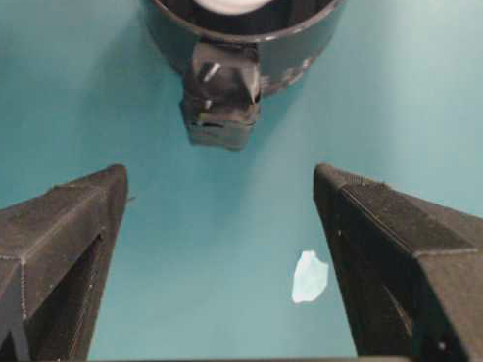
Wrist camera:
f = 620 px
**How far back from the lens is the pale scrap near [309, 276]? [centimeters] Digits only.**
22

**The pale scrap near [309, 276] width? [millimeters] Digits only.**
13

